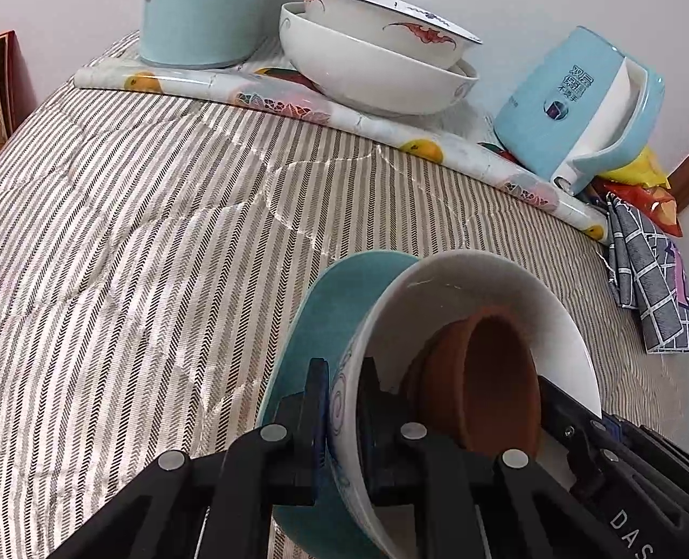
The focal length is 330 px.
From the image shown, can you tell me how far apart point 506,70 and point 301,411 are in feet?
1.574

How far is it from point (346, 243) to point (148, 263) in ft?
0.384

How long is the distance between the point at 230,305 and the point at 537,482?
0.151 meters

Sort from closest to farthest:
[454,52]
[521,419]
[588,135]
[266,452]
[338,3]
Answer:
[266,452]
[521,419]
[338,3]
[454,52]
[588,135]

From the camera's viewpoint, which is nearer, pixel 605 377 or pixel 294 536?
pixel 294 536

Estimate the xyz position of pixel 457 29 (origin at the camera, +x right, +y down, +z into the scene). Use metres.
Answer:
(0.121, -0.266, 0.263)

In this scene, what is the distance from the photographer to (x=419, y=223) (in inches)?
9.16

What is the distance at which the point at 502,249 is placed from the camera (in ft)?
0.826

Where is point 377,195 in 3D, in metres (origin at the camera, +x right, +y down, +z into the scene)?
(0.024, -0.060, 0.233)

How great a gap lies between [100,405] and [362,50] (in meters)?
0.265

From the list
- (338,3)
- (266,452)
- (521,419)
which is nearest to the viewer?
(266,452)

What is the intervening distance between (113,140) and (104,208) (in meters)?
0.067

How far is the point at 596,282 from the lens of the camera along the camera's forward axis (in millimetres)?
292

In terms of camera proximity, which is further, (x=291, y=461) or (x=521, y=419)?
(x=521, y=419)

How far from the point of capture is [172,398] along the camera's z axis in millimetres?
131

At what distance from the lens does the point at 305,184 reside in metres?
0.216

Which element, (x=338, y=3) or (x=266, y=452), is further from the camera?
(x=338, y=3)

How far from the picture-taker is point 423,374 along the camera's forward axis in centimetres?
10.6

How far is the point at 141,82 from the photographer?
20.2 centimetres

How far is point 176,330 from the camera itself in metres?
0.146

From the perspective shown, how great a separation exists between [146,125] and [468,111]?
0.376 m

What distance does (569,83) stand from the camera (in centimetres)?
24.6

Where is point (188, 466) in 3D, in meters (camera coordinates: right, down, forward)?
(-0.037, 0.045, 0.064)
